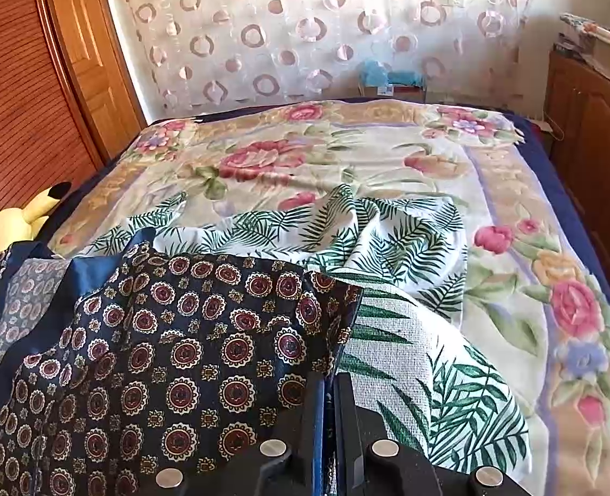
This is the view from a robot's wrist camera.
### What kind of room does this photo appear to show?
It appears to show a bedroom.

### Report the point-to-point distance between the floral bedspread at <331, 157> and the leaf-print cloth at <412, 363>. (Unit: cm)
about 76.4 centimeters

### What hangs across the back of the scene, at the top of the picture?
It is a pale, sheer curtain with a pattern of circles.

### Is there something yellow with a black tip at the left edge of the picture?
Yes, there is.

